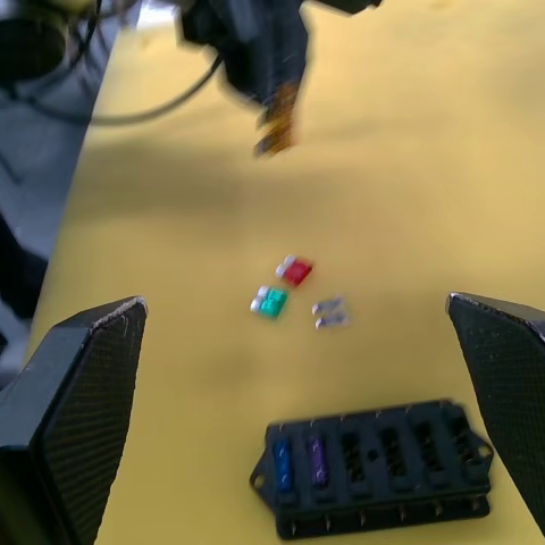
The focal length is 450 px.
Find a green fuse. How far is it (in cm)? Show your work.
Pixel: (269, 301)
Opposite edges: (264, 315), (273, 287)
Apparent span = √((273 - 264)² + (315 - 287)²) = 29 px
Actual span ≈ 1.8 cm
Distance from the camera = focal length × actual span / apparent span = 450 × 1.8 / 29 = 27.9 cm
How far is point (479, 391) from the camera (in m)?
0.09
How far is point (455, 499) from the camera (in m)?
0.18
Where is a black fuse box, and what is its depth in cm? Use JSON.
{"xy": [408, 464], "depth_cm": 18.4}
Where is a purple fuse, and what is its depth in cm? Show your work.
Pixel: (319, 470)
Opposite edges: (316, 436), (320, 488)
Apparent span = √((320 - 316)² + (488 - 436)²) = 52 px
Actual span ≈ 2.1 cm
Distance from the camera = focal length × actual span / apparent span = 450 × 2.1 / 52 = 18.2 cm
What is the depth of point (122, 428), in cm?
8.7
